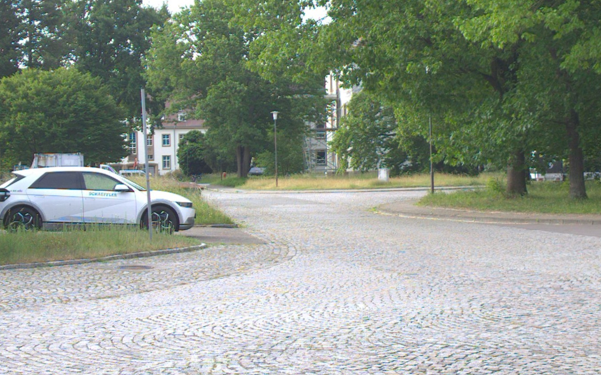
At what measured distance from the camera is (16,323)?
53.8 ft

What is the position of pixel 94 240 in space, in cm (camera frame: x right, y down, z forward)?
(-380, 98, 2832)

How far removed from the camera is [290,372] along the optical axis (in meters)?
11.6

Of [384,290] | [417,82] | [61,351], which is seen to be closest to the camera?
[61,351]

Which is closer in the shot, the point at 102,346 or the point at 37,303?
the point at 102,346

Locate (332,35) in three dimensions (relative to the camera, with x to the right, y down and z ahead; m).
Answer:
(1.07, -5.01, 51.03)

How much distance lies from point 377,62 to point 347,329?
115 feet

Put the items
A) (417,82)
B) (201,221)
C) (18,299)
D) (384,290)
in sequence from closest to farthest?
(384,290)
(18,299)
(201,221)
(417,82)

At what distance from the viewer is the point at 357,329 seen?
14359 millimetres

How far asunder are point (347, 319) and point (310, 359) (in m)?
2.88

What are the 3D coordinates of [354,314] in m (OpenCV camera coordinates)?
(0.55, 1.29, 15.68)

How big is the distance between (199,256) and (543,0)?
52.6 ft

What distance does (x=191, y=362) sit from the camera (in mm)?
12252

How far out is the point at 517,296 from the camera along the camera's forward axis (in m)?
17.7

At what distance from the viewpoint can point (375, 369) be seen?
39.6 ft

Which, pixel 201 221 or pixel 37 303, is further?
pixel 201 221

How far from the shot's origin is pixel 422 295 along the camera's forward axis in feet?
58.6

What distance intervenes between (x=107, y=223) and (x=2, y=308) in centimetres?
1456

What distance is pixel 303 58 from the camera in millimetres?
51895

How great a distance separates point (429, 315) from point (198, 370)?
4397 millimetres

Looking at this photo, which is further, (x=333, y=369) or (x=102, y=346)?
(x=102, y=346)

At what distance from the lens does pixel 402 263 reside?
24761 mm

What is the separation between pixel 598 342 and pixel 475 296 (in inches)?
163
